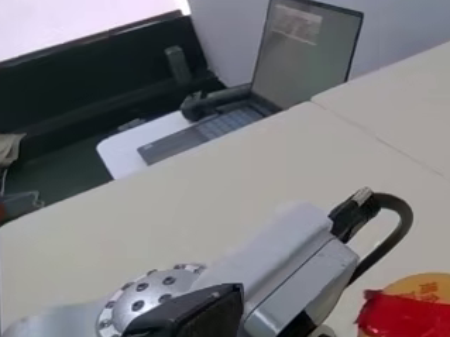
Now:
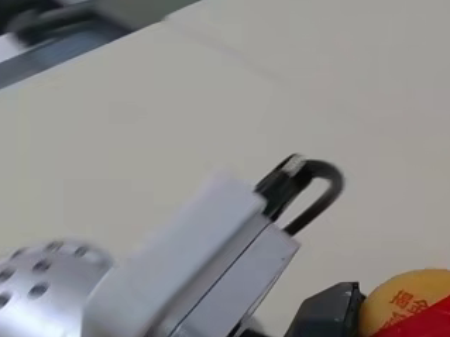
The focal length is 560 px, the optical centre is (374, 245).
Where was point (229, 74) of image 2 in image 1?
[360, 149]
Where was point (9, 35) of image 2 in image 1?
[179, 112]
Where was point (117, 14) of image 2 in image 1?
[269, 95]
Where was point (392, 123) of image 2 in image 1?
out of view
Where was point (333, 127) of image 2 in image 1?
out of view
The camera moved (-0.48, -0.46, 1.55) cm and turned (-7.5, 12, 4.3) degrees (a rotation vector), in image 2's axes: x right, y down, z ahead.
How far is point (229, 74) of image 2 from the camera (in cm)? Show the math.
Same point in image 1: (360, 149)
Lens distortion: small
With the camera's turn undone = (360, 149) rotated by (7.5, -12, -4.3) degrees = (227, 73)
Disparity in x = 227 - 229 = -2 px, too small to triangulate
Depth by eye ≈ 52.7 cm
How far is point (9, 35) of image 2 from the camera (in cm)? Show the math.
Same point in image 1: (179, 112)
Lens distortion: too large to triangulate
Depth by eye ≈ 91.4 cm
